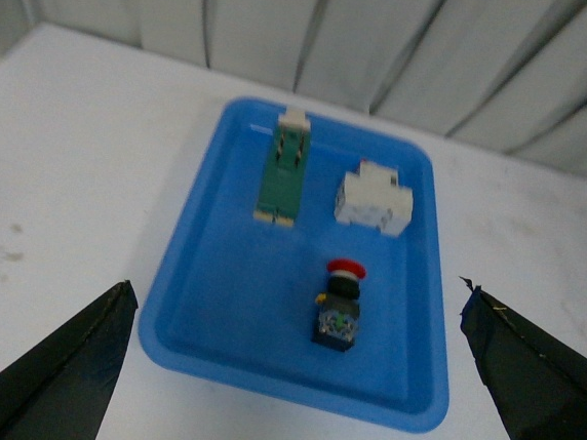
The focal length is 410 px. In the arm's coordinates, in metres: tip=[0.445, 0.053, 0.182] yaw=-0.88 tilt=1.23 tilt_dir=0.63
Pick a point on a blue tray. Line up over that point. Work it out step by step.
Blue tray: pixel (238, 358)
Spot straight below the gripper: below the picture
Offset right in the picture ≈ 0.024 m
Offset up in the picture ≈ 0.072 m
Picture right, in the arm's axes = (cos(yaw), sin(yaw)) = (cos(-0.88), sin(-0.88)) = (0.637, -0.771)
Picture up, in the arm's axes = (-sin(yaw), cos(yaw)) = (0.771, 0.637)
Move = offset right × picture right + offset up × picture up = 0.024 × (0.637, -0.771) + 0.072 × (0.771, 0.637) = (0.071, 0.027) m
Goal = tip + move = (0.445, 0.053) + (0.071, 0.027) = (0.516, 0.080) m
Length of the move = √(0.071² + 0.027²) = 0.076 m
Lined up before the move (within 0.02 m)? 0.076 ≥ 0.02, so no
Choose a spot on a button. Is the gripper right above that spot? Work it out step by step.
Button: pixel (341, 306)
Spot straight below the gripper: below the picture
Offset right in the picture ≈ 0.107 m
Offset up in the picture ≈ 0.110 m
Picture right, in the arm's axes = (cos(yaw), sin(yaw)) = (cos(-0.88), sin(-0.88)) = (0.637, -0.771)
Picture up, in the arm's axes = (-sin(yaw), cos(yaw)) = (0.771, 0.637)
Move = offset right × picture right + offset up × picture up = 0.107 × (0.637, -0.771) + 0.110 × (0.771, 0.637) = (0.153, -0.012) m
Goal = tip + move = (0.445, 0.053) + (0.153, -0.012) = (0.598, 0.041) m
Length of the move = √(0.153² + (-0.012)²) = 0.153 m
Lined up (within 0.02 m)? 0.153 ≥ 0.02, so no
